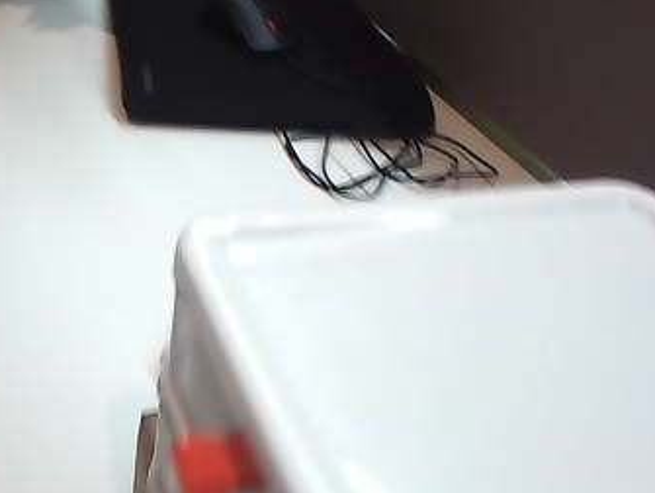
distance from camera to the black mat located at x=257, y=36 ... 84.8 cm
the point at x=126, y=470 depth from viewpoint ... 47.0 cm
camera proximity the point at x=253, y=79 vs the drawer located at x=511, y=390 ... The drawer located at x=511, y=390
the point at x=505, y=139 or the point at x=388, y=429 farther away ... The point at x=505, y=139
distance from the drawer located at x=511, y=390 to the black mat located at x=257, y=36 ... 68.1 cm
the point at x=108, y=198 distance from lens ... 66.2 cm
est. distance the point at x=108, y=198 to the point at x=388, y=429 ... 50.3 cm
